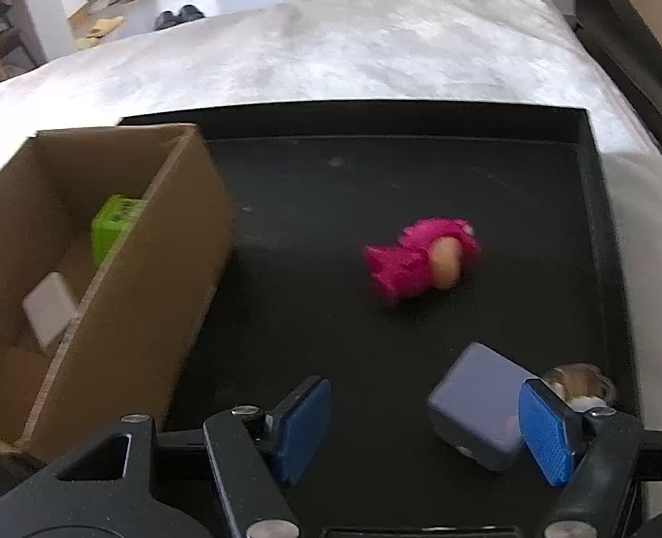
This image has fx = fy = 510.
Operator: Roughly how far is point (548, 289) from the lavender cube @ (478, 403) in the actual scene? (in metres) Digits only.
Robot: 0.098
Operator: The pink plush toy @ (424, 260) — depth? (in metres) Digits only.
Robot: 0.243
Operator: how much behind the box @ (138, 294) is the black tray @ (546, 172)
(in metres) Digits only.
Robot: 0.095
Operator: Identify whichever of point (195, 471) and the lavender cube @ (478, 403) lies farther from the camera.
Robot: lavender cube @ (478, 403)
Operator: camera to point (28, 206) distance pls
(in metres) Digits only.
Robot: 0.283
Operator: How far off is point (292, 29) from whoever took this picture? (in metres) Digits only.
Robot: 0.549
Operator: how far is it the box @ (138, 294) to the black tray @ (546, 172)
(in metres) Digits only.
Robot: 0.250
